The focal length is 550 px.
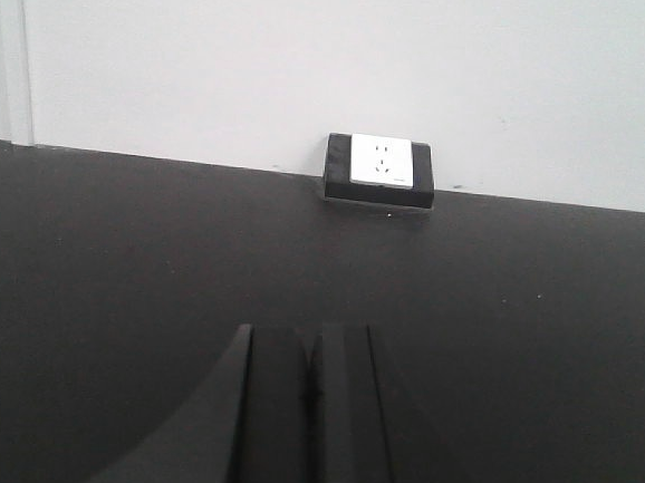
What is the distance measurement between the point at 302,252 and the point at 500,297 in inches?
7.81

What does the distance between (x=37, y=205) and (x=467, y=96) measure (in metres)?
0.561

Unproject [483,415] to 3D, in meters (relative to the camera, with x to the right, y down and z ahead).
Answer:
(0.108, 0.116, 0.379)

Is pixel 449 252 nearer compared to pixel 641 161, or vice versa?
pixel 449 252

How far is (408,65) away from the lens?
750 millimetres

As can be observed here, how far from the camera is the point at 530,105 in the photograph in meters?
0.778

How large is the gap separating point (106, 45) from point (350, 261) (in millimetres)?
454

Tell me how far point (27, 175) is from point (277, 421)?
0.673m

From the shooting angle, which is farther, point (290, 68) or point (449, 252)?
point (290, 68)

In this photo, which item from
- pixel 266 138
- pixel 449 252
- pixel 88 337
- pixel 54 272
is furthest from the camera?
pixel 266 138

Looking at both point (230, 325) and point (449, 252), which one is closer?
point (230, 325)

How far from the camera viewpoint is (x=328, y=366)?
3.94 inches

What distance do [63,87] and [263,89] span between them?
0.905 ft

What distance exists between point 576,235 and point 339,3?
426 millimetres

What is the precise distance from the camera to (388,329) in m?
0.460

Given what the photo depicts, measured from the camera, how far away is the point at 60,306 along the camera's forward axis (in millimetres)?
424

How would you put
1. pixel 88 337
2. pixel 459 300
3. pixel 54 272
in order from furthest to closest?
pixel 459 300 > pixel 54 272 > pixel 88 337

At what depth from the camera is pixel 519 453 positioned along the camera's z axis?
352 mm

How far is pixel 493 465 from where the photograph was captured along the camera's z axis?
34.0cm

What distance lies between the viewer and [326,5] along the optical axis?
2.344 feet

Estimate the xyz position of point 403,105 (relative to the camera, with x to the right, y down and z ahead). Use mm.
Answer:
(113, -191, 773)

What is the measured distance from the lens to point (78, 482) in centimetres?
28.7

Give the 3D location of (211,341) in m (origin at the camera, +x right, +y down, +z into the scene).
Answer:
(-0.082, 0.074, 0.411)
